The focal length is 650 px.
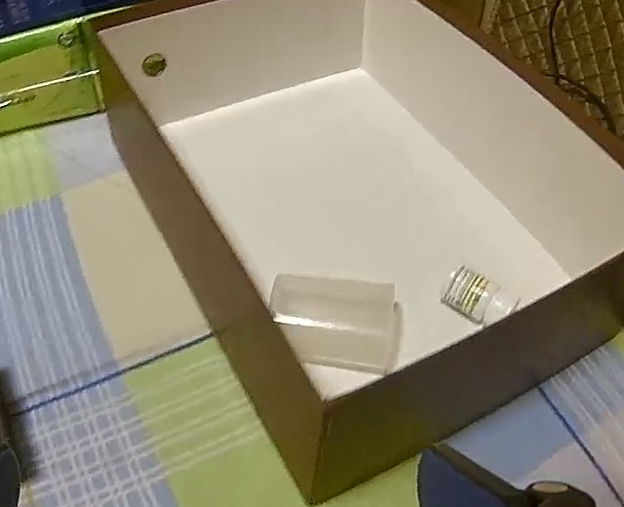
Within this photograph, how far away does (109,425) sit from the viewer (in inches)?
13.93

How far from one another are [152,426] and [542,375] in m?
0.235

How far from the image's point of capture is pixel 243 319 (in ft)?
1.020

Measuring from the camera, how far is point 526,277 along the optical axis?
0.440 meters

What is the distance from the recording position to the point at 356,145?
524 millimetres

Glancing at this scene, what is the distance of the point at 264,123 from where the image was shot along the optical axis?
0.538 metres

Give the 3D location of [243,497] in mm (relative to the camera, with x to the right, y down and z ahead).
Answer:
(-35, 131, 330)

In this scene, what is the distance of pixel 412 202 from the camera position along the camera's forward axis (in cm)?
48.4

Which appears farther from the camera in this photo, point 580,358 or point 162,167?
point 580,358

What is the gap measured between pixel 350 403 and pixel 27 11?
40.3 centimetres

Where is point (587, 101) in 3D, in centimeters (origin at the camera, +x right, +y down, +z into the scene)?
(38.7, -21.3, 82.8)

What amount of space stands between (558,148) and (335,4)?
0.235m

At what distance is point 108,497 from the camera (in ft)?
1.063

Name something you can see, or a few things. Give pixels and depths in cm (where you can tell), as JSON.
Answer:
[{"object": "clear plastic cup", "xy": [337, 319]}, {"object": "small bottle", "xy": [476, 291], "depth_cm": 40.0}]

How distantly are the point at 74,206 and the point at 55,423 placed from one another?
0.602 feet

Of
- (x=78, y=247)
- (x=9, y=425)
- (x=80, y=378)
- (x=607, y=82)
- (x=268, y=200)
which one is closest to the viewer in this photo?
(x=9, y=425)

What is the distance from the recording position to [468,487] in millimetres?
118
